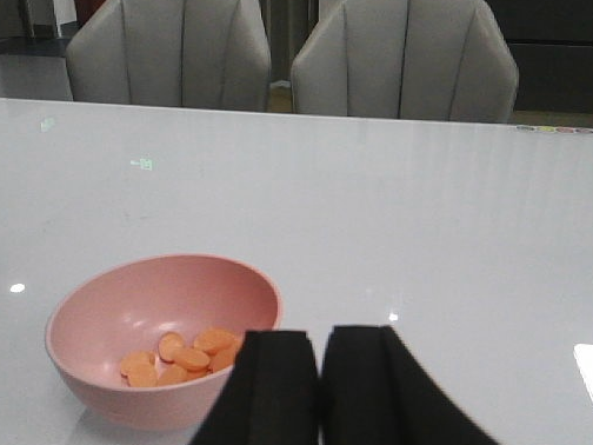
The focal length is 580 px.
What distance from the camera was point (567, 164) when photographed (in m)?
0.746

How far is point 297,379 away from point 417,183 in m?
0.609

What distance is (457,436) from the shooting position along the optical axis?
0.081 m

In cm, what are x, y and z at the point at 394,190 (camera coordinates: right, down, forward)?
(11.4, -3.7, 66.7)

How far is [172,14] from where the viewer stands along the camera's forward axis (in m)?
1.414

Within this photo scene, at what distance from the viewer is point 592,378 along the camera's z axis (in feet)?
1.277

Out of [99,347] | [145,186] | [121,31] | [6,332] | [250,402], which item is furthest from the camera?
[121,31]

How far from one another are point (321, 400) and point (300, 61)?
4.012 feet

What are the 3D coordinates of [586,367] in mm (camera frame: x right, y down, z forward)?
(199, 99, 399)

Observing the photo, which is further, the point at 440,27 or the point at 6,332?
the point at 440,27

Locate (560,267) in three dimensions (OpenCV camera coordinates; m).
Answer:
(0.236, 0.040, 0.518)

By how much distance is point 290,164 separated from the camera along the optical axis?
73.6 centimetres

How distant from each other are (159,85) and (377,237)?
1037 mm

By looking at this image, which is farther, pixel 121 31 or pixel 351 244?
pixel 121 31

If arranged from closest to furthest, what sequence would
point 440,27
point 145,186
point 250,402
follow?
point 250,402
point 145,186
point 440,27

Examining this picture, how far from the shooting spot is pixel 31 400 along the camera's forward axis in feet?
1.208

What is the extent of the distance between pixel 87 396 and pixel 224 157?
18.71 inches

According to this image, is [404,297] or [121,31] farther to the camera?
[121,31]

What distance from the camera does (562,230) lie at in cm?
58.2

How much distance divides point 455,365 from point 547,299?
12.5 centimetres

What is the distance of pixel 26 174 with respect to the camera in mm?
695

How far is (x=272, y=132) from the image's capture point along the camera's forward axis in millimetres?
850

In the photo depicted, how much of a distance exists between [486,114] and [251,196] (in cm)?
76.9
